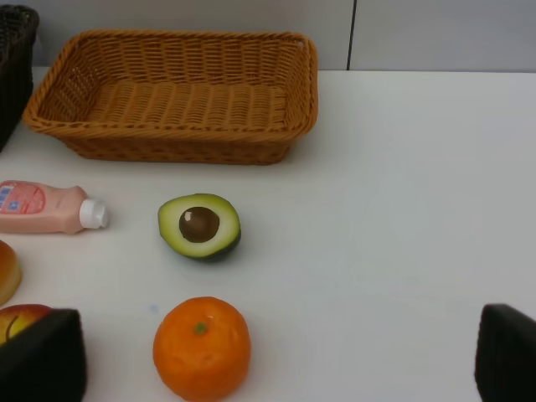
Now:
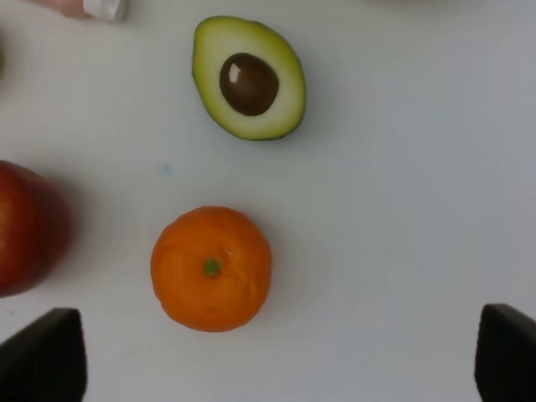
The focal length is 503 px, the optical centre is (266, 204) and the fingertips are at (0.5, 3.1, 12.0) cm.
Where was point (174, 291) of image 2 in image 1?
[175, 354]
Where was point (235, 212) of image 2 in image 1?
[209, 297]
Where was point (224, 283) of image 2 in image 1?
[212, 335]
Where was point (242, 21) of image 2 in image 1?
[187, 196]
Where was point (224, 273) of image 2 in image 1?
[210, 329]
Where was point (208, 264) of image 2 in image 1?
[197, 327]
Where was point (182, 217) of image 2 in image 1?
[171, 311]
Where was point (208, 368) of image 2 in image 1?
out of view
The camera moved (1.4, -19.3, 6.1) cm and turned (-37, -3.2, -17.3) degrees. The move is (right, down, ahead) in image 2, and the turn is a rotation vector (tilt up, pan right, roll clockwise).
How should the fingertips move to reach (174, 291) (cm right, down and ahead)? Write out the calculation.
In image 1: (175, 354)
Lens distortion: small
With the camera's turn undone = (175, 354) rotated by (37, 3.2, 17.3) degrees = (211, -9)
Parallax in y = -9 − 291 = -300 px
Pixels from centre = -9 − 204 = -213 px
Depth = (focal length × move down − pixels from centre × move ahead) ÷ parallax = (503 × (-19.3) − (-213) × 6.1) ÷ (-300) = (-9707.9 − (-1299.3)) ÷ (-300) = -8408.6 ÷ (-300) = 28.0 cm
Right of the camera = (x − centre x) × depth ÷ focal length = (174 − 266) × 28.0 ÷ 503 = -5.1 cm
Down from the camera = (y − centre y) × depth ÷ focal length = (291 − 204) × 28.0 ÷ 503 = 4.8 cm
From the fingertips = (right, down, depth) − fingertips = (-5.1, 4.8, 28.0) − (0.5, 3.1, 12.0) = (-5.6, 1.7, 16.0) cm
Between the fingers? no
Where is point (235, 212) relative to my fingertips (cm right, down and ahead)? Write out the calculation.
In image 1: (209, 297)
Lens distortion: small
With the camera's turn undone = (209, 297) rotated by (37, 3.2, 17.3) degrees = (260, -61)
Parallax in y = -61 − 212 = -273 px
Pixels from centre = -61 − 204 = -265 px
Depth = (focal length × move down − pixels from centre × move ahead) ÷ parallax = (503 × (-19.3) − (-265) × 6.1) ÷ (-273) = (-9707.9 − (-1616.5)) ÷ (-273) = -8091.4 ÷ (-273) = 29.6 cm
Right of the camera = (x − centre x) × depth ÷ focal length = (235 − 266) × 29.6 ÷ 503 = -1.8 cm
Down from the camera = (y − centre y) × depth ÷ focal length = (212 − 204) × 29.6 ÷ 503 = 0.5 cm
From the fingertips = (right, down, depth) − fingertips = (-1.8, 0.5, 29.6) − (0.5, 3.1, 12.0) = (-2.3, -2.6, 17.6) cm
Between the fingers? no
